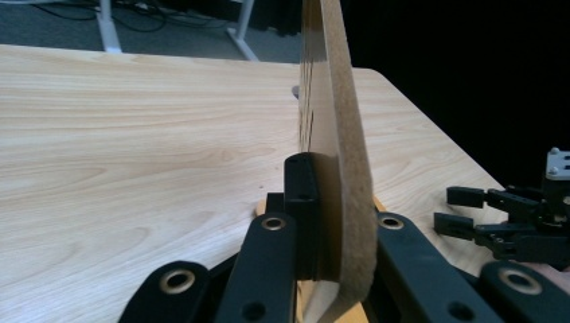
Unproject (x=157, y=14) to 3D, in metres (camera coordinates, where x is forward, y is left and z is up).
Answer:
(1.654, 0.726, 0.843)

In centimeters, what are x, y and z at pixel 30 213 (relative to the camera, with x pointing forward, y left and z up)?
(19.1, 16.8, -3.4)

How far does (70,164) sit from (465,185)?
47.9 cm

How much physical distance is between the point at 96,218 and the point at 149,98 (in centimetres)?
14.5

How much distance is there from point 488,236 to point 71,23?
66.63 inches

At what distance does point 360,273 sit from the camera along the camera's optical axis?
5.6 cm

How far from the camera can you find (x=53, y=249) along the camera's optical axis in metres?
0.182

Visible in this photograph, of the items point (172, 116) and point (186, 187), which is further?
point (172, 116)

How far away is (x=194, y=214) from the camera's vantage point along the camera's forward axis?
9.25 inches

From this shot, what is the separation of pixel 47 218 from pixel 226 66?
28.0 cm

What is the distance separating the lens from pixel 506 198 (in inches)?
12.68

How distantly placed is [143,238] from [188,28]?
1739mm

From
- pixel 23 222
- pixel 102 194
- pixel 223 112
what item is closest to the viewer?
pixel 23 222

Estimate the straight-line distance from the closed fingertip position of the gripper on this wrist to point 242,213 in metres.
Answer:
0.151

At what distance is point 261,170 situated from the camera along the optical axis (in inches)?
11.58

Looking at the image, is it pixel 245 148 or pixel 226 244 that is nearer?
pixel 226 244

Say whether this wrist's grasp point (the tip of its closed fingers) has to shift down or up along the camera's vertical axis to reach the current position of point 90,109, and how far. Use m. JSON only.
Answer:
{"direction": "up", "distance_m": 0.055}

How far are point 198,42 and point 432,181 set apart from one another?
1552 mm

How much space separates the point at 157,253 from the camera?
204 millimetres

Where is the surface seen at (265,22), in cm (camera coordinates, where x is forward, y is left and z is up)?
(202.4, 13.6, 97.2)

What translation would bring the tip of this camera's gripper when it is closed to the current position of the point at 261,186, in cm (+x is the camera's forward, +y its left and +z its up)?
(16.7, 3.2, -1.6)

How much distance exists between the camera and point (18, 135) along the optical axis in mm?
224

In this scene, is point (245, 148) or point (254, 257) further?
point (245, 148)

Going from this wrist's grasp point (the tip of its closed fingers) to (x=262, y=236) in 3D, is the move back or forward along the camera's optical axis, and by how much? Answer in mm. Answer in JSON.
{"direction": "back", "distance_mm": 44}

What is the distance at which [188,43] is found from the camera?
1563 mm

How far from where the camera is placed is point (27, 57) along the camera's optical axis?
0.280m

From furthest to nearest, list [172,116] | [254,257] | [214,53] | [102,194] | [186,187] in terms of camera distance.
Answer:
[214,53] > [172,116] > [186,187] > [102,194] > [254,257]
